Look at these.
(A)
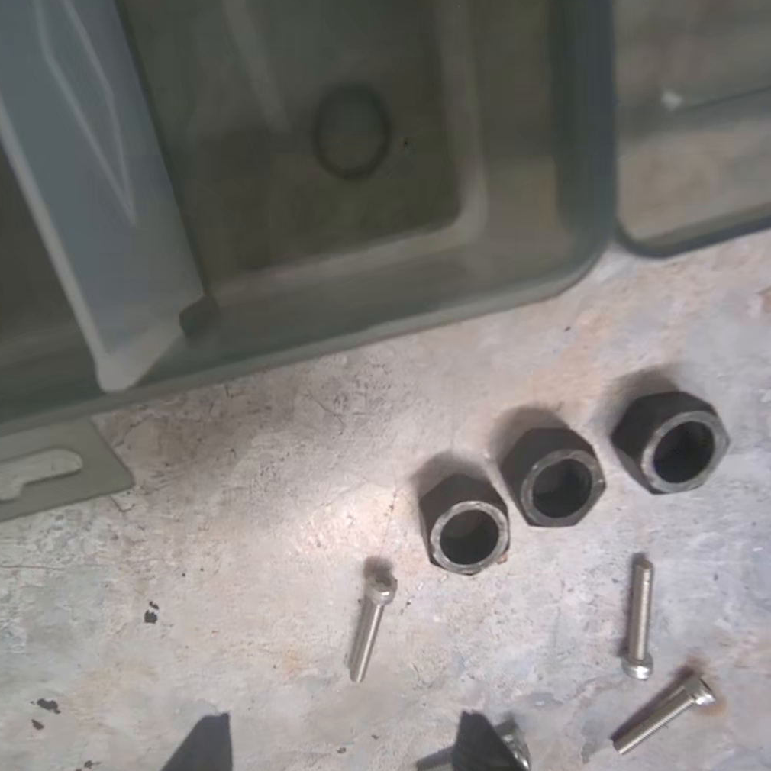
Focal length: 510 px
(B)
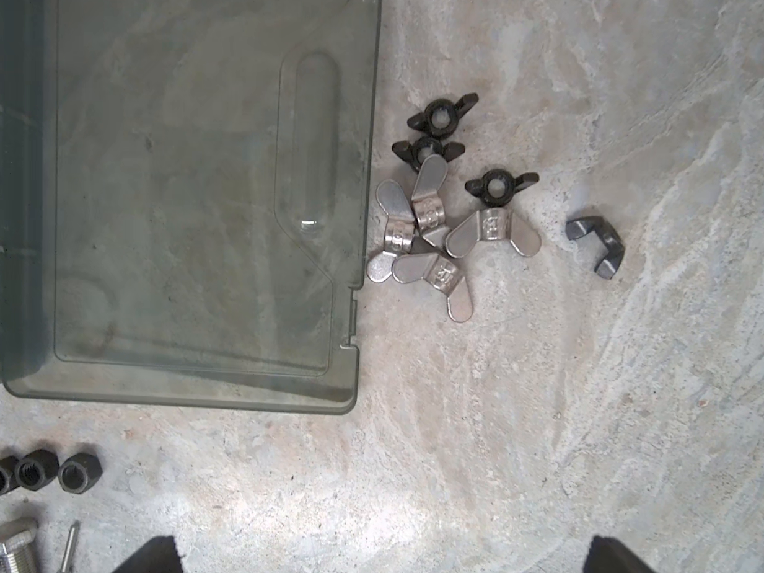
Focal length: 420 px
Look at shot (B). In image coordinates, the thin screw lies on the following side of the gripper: left.
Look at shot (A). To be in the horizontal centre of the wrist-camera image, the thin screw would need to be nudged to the left.
